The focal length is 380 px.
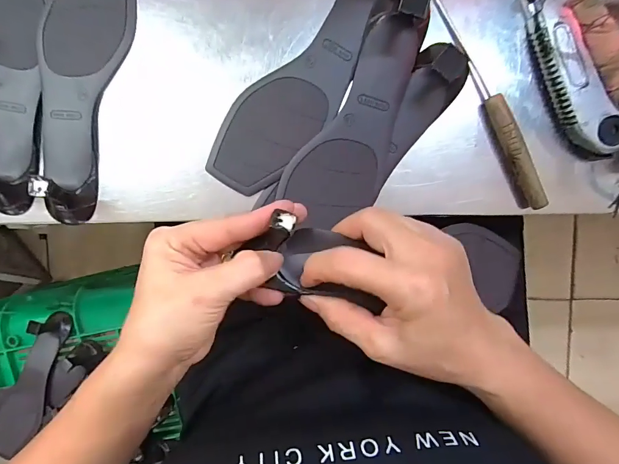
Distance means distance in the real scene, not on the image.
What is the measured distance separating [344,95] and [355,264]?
17.7cm

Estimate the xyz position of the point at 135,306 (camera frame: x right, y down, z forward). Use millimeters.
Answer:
(-107, 46, 222)

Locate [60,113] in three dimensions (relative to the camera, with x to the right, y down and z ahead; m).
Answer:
(-0.222, -0.103, 0.329)

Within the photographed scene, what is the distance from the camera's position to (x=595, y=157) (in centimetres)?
34.2

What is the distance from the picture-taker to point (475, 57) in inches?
13.50

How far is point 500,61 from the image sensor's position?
13.50 inches

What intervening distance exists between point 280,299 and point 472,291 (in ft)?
0.413

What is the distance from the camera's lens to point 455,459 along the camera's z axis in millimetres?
188

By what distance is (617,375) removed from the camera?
53.69 inches

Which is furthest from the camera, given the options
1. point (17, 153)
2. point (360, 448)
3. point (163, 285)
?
point (17, 153)

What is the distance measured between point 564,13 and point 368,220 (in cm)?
25.5

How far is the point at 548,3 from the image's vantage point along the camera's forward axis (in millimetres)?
330

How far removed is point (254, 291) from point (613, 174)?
1.103 feet

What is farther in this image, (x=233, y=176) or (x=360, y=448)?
(x=233, y=176)

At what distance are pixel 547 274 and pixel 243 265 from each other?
1253 millimetres

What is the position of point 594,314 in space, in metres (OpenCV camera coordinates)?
(0.995, 0.298, 1.368)

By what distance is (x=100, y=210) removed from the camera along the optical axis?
0.344 metres

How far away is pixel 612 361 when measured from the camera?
1370 mm

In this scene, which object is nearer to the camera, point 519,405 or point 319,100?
point 519,405

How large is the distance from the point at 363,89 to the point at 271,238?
16.2 cm

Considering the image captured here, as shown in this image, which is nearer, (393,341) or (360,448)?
(360,448)

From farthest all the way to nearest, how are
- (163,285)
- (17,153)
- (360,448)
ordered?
(17,153) > (163,285) > (360,448)

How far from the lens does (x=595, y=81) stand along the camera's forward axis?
0.324 metres
